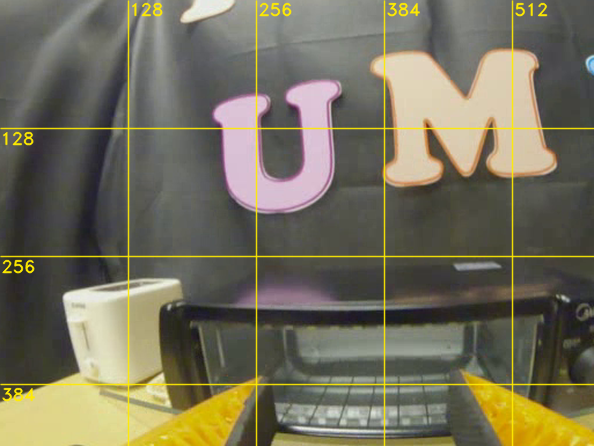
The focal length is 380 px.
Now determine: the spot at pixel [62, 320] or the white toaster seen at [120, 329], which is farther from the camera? It's the spot at pixel [62, 320].
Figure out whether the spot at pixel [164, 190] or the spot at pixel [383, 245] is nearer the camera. Going with the spot at pixel [383, 245].
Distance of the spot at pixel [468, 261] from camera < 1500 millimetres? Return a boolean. True
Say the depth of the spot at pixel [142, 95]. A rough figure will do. About 913 millimetres from the camera.
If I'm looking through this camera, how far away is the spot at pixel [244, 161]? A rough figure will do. Roughly 794 millimetres from the viewpoint.
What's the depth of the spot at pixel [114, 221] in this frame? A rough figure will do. 879 millimetres, roughly.
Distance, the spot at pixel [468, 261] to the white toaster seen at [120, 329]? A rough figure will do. ~602 millimetres
